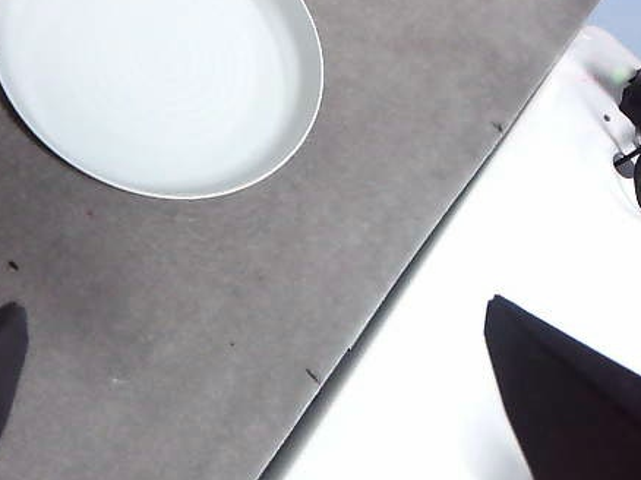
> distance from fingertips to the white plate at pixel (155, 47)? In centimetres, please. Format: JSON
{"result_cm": 28.2}
